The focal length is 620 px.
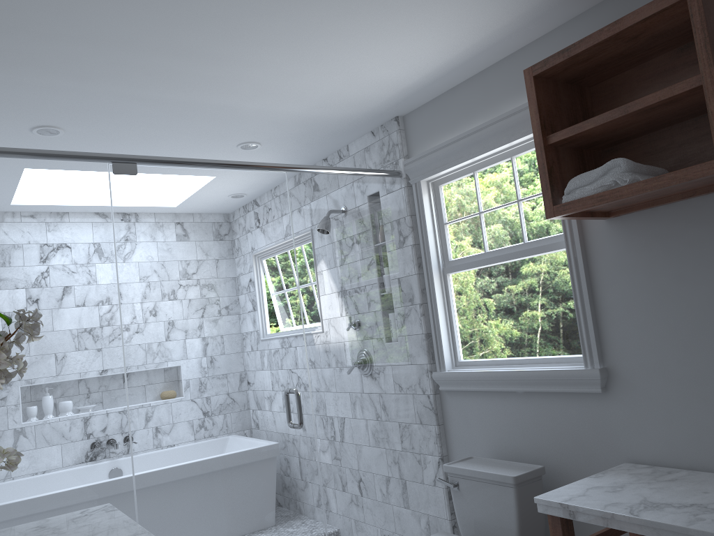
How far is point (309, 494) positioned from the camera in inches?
231

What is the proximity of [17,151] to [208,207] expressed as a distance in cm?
540

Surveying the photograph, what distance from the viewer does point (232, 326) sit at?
23.4ft

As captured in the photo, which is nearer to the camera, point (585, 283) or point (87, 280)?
point (585, 283)

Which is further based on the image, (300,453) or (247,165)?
(300,453)

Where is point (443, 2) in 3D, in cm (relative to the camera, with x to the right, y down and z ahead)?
(32, -98, 228)

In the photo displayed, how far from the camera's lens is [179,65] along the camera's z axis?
8.27 ft

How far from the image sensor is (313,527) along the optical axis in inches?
220

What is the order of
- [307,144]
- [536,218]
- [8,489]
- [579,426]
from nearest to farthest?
1. [579,426]
2. [307,144]
3. [8,489]
4. [536,218]

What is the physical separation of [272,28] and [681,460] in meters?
2.18

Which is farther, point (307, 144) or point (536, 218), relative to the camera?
point (536, 218)

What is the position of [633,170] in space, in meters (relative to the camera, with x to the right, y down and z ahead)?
(0.91, -0.32, 2.04)

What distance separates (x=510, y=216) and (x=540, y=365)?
13053 millimetres

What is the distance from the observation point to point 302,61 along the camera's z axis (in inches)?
103

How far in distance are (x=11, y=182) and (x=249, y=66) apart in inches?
199

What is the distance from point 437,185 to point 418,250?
0.36m

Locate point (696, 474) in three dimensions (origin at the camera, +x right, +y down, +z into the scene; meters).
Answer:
(1.17, 0.71, 2.13)

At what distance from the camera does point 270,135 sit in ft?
11.5

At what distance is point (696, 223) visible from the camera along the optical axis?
2149 millimetres

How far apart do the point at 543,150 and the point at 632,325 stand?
29.9 inches

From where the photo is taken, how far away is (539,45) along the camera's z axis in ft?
8.76

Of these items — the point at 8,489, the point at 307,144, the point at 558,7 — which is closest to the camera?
the point at 558,7

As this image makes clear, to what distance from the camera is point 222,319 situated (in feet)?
23.3
